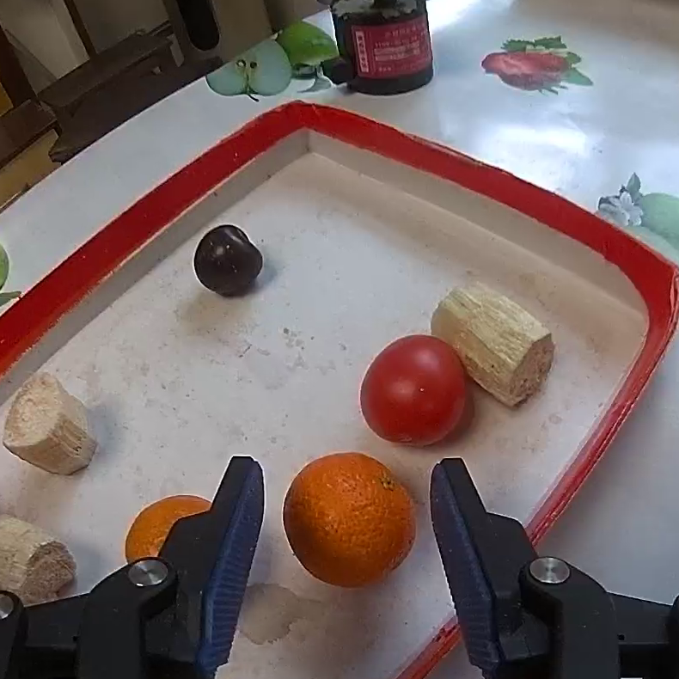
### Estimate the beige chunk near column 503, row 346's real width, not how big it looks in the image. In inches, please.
1.0

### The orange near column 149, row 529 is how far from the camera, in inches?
5.2

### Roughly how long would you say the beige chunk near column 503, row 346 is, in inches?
1.6

